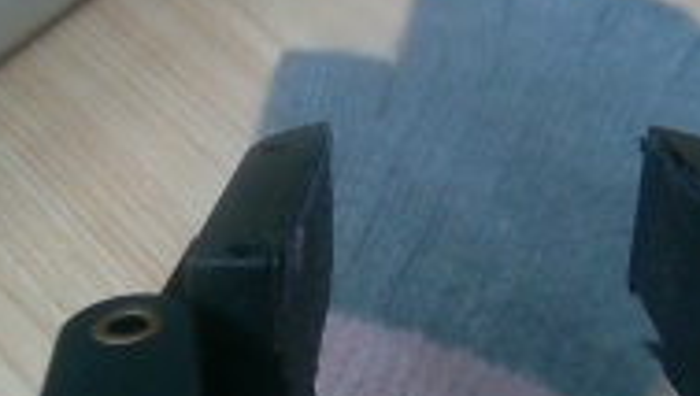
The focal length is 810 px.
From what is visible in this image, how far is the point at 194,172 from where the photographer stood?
190 mm

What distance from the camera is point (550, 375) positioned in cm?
14.5

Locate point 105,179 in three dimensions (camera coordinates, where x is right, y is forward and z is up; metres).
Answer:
(-0.057, 0.192, 0.005)

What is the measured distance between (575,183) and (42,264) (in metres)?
0.117

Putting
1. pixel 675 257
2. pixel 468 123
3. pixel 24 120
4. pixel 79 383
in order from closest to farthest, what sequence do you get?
pixel 79 383, pixel 675 257, pixel 468 123, pixel 24 120

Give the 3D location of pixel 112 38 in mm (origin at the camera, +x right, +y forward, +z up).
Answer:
(-61, 212, 42)

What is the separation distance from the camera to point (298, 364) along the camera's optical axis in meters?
0.082

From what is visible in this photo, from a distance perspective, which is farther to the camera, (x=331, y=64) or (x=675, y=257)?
(x=331, y=64)

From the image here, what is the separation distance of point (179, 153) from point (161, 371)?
131 mm

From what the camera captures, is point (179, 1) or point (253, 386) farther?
point (179, 1)

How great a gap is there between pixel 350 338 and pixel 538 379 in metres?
0.036

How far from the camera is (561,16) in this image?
190 millimetres

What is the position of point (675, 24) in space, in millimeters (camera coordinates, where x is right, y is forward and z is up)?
(78, 186, 42)

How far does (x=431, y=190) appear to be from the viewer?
0.170 m

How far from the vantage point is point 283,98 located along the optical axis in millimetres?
188

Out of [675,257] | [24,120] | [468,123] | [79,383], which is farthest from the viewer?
[24,120]

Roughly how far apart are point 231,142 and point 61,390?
0.131 metres

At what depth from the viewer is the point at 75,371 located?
6.7 centimetres

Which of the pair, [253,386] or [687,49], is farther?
[687,49]

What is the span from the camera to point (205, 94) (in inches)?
7.91

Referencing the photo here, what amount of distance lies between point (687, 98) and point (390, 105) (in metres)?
0.067

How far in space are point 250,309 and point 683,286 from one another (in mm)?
47

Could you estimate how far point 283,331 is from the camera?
7.7 cm
